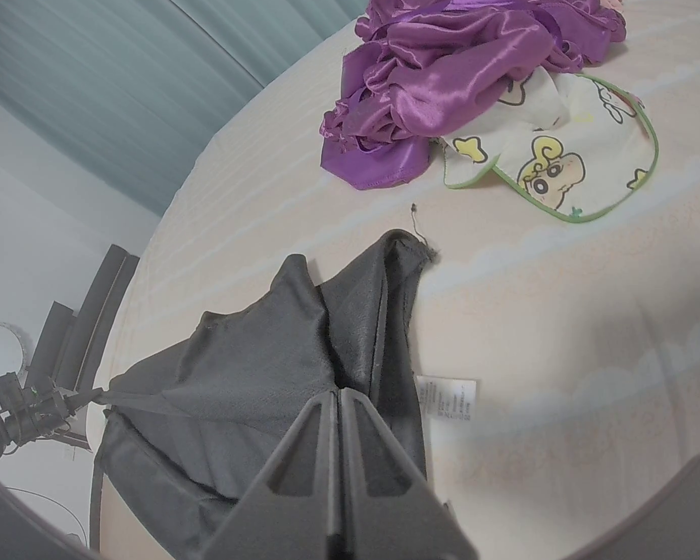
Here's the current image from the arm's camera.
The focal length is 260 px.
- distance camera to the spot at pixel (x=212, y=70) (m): 1.076
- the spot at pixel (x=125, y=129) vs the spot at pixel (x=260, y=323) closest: spot at pixel (x=260, y=323)
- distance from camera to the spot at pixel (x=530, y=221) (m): 0.128
